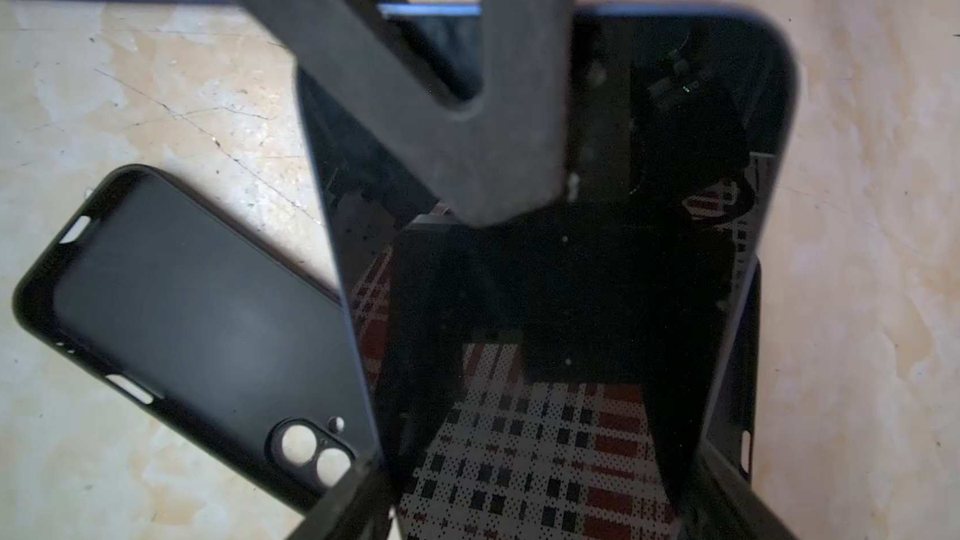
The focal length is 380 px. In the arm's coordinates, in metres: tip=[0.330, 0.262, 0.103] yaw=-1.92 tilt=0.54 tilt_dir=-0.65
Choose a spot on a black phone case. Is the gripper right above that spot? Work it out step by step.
Black phone case: pixel (745, 374)
Going straight down, the gripper lands at: (497, 379)
Offset right in the image ~ 0.125 m
Offset up in the image ~ -0.001 m
Image right, in the arm's axes = (cos(yaw), sin(yaw)) = (cos(-1.92), sin(-1.92)) = (-0.342, -0.940)
Image up, in the arm's axes = (-sin(yaw), cos(yaw)) = (0.940, -0.342)
Move = offset right * image right + offset up * image up = 0.125 * (-0.342, -0.940) + (-0.001) * (0.940, -0.342) = (-0.044, -0.117) m
Goal = tip + move = (0.330, 0.262) + (-0.044, -0.117) = (0.286, 0.145) m
Distance to move = sqrt((-0.044)**2 + (-0.117)**2) = 0.125 m
Lined up (within 0.02 m)? 0.125 >= 0.02, so no
